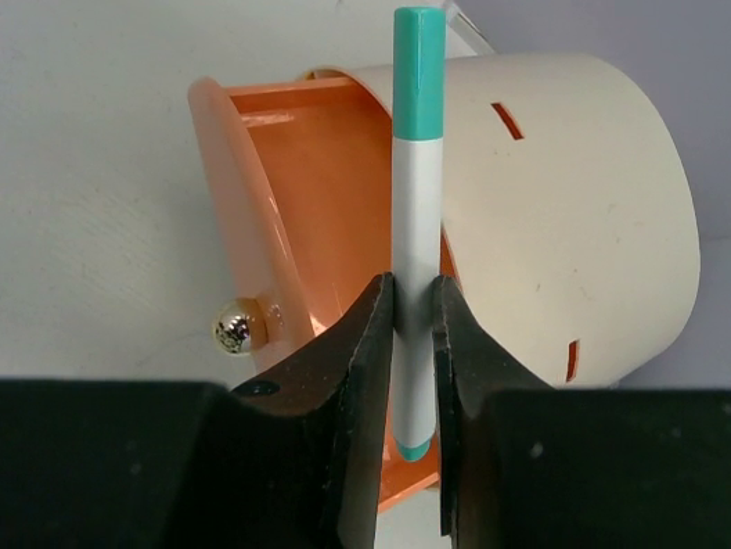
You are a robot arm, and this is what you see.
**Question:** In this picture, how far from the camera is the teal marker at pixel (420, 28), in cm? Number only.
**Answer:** 11.9

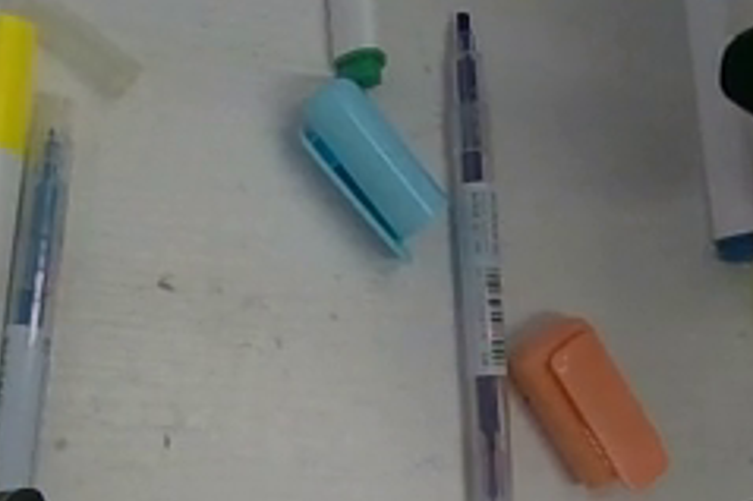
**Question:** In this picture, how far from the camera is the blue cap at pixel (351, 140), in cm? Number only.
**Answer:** 28.6

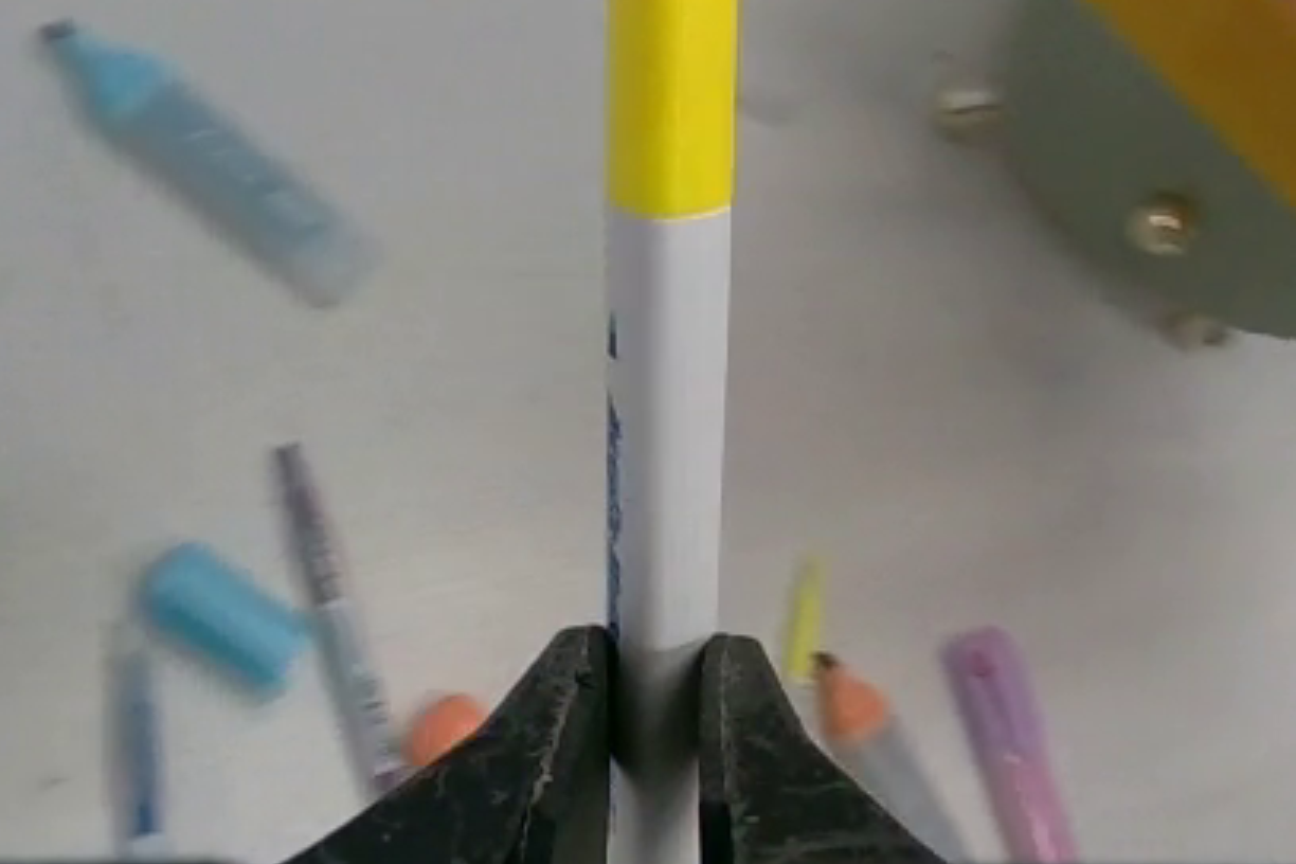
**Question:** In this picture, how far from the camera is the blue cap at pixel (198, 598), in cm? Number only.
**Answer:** 30.9

